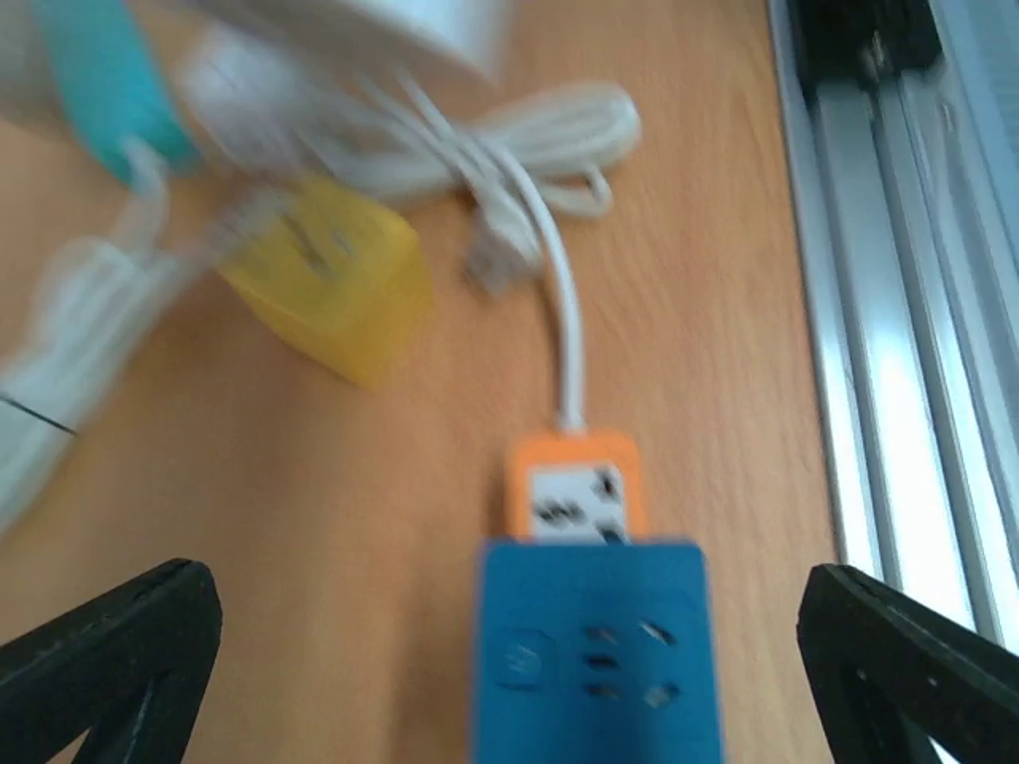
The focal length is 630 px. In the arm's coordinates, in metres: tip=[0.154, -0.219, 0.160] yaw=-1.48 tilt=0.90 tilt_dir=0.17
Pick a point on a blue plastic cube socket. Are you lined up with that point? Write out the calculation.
Blue plastic cube socket: at (596, 659)
Where the gripper would land if lowered vertically: (536, 627)
Gap right in the picture ~ 0.013 m
Gap up in the picture ~ -0.007 m
Picture right, in the arm's axes = (cos(yaw), sin(yaw)) = (cos(-1.48), sin(-1.48)) = (0.091, -0.996)
Picture up, in the arm's axes = (-sin(yaw), cos(yaw)) = (0.996, 0.091)
Move = gap right * picture right + gap up * picture up = 0.013 * (0.091, -0.996) + (-0.007) * (0.996, 0.091) = (-0.006, -0.014) m
New position = tip + move = (0.154, -0.219) + (-0.006, -0.014) = (0.148, -0.233) m
Distance to move = sqrt((-0.006)**2 + (-0.014)**2) = 0.015 m
Lined up (within 0.02 m)? 0.015 < 0.02, so yes
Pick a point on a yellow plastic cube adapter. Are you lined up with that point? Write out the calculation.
Yellow plastic cube adapter: at (335, 274)
Where the gripper would land if lowered vertically: (536, 627)
Gap right in the picture ~ -0.081 m
Gap up in the picture ~ 0.133 m
Picture right, in the arm's axes = (cos(yaw), sin(yaw)) = (cos(-1.48), sin(-1.48)) = (0.091, -0.996)
Picture up, in the arm's axes = (-sin(yaw), cos(yaw)) = (0.996, 0.091)
Move = gap right * picture right + gap up * picture up = -0.081 * (0.091, -0.996) + 0.133 * (0.996, 0.091) = (0.125, 0.093) m
New position = tip + move = (0.154, -0.219) + (0.125, 0.093) = (0.279, -0.126) m
Distance to move = sqrt(0.125**2 + 0.093**2) = 0.156 m
Lined up (within 0.02 m)? 0.156 >= 0.02, so no
